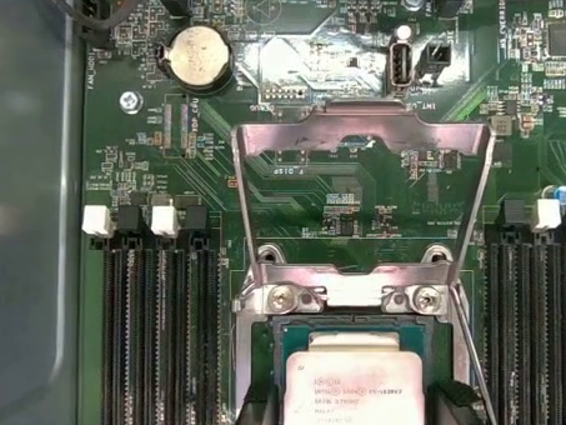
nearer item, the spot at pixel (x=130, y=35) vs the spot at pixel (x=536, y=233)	spot at pixel (x=536, y=233)
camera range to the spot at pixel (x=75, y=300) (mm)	167
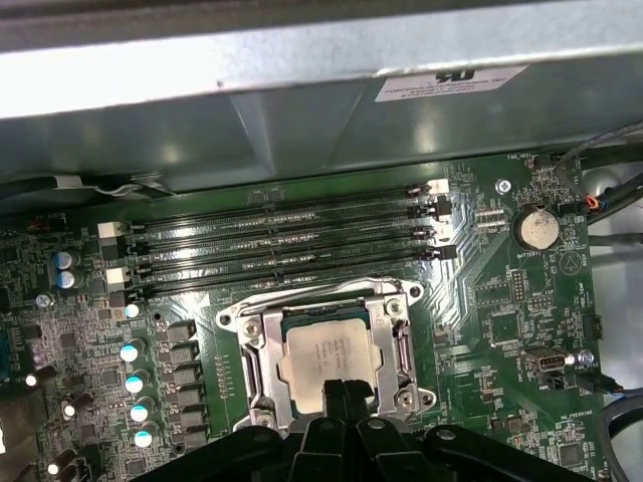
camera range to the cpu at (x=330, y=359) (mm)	190
